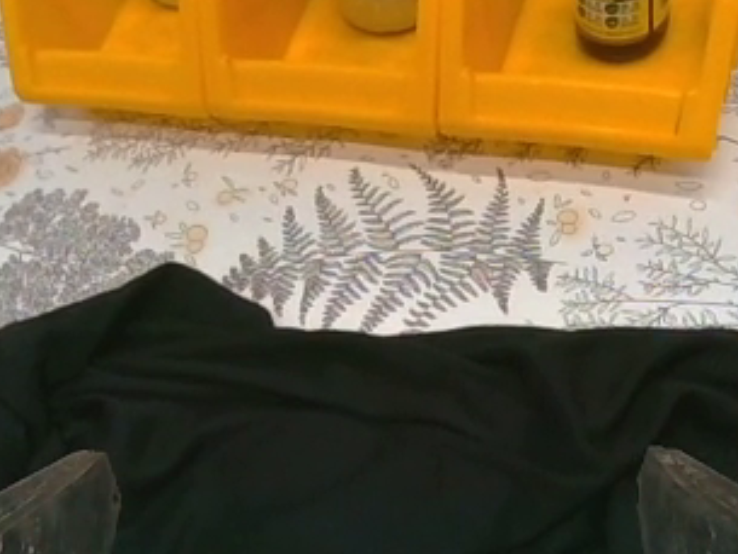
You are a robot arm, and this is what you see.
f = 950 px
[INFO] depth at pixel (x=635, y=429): 34 cm.
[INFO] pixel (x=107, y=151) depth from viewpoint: 52 cm.
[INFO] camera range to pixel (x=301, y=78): 46 cm.
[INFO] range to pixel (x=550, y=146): 45 cm.
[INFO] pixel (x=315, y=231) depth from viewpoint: 46 cm.
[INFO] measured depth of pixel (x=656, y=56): 46 cm.
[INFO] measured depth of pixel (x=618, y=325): 39 cm.
